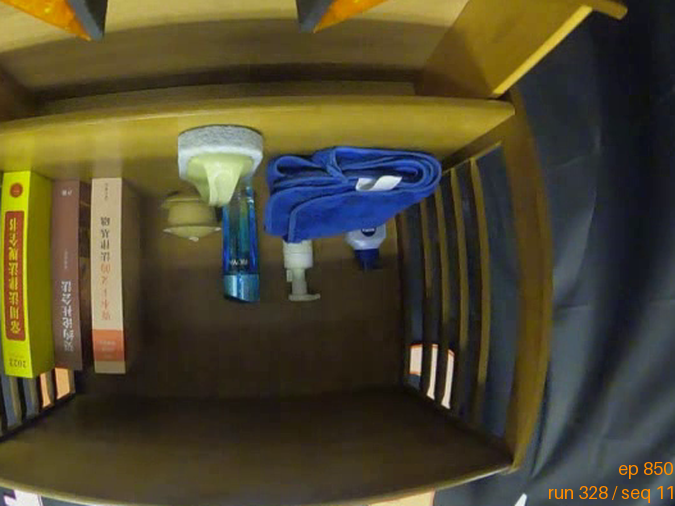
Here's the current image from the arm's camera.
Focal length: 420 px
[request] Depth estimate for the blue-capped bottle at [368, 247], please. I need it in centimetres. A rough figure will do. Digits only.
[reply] 63
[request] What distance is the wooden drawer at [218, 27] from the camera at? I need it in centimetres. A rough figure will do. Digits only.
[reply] 33
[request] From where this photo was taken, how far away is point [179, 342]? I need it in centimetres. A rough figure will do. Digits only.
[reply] 62
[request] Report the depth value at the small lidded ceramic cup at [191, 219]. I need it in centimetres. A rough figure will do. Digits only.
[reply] 54
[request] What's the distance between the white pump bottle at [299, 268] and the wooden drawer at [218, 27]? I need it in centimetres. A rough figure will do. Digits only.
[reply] 39
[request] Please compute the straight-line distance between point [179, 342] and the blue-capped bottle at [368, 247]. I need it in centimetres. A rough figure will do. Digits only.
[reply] 33
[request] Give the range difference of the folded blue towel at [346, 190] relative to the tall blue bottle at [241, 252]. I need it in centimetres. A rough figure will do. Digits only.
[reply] -14
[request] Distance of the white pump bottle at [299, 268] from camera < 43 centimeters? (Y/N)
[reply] N.
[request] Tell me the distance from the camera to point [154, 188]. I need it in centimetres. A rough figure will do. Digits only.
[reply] 52
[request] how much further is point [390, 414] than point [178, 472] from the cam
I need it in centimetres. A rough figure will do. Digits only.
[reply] 18
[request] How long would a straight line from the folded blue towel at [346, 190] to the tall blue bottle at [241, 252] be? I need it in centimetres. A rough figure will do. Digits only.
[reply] 22
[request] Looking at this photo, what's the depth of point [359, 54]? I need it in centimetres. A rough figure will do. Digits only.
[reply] 42
